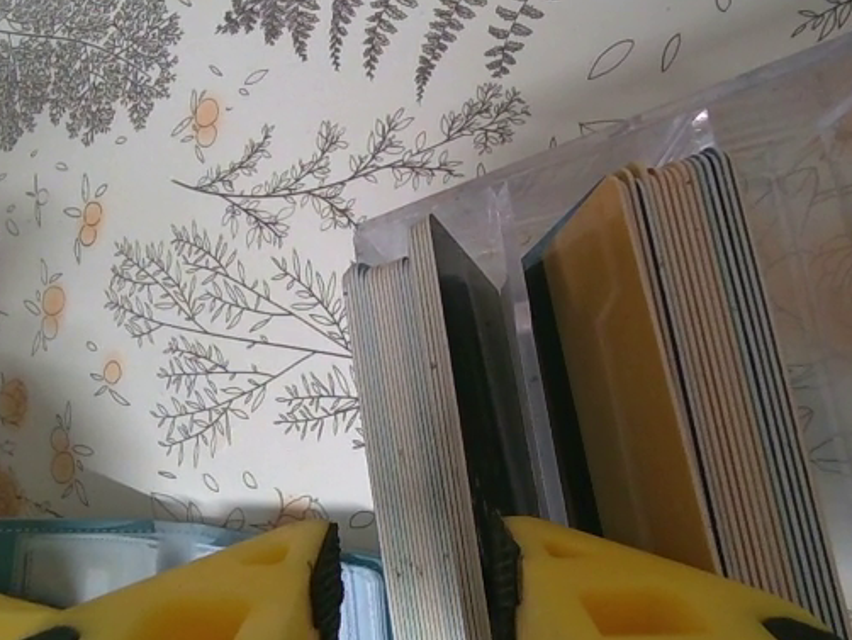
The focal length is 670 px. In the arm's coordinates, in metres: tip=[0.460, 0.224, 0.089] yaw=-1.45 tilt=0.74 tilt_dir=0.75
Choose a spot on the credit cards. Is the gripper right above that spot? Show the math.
Credit cards: at (420, 467)
Going straight down, the gripper lands at: (433, 540)
Offset right in the picture ≈ -0.003 m
Offset up in the picture ≈ 0.011 m
Picture right, in the arm's axes = (cos(yaw), sin(yaw)) = (cos(-1.45), sin(-1.45)) = (0.121, -0.993)
Picture up, in the arm's axes = (-sin(yaw), cos(yaw)) = (0.993, 0.121)
Move = offset right · picture right + offset up · picture up = -0.003 · (0.121, -0.993) + 0.011 · (0.993, 0.121) = (0.011, 0.004) m
Goal = tip + move = (0.460, 0.224) + (0.011, 0.004) = (0.471, 0.228) m
Distance to move = √(0.011² + 0.004²) = 0.012 m
Lined up (within 0.02 m)? 0.012 < 0.02, so yes
